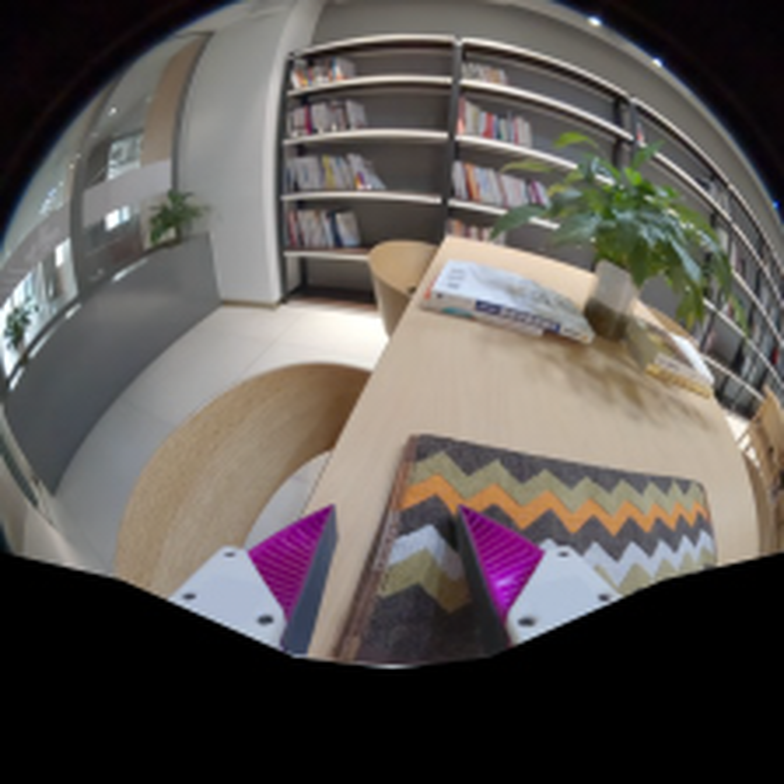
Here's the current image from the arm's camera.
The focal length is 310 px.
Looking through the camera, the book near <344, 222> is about 175 cm away.
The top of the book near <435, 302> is 3 cm above the table.
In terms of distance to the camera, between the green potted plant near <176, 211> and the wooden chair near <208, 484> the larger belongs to the green potted plant.
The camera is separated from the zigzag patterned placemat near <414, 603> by 14 cm.
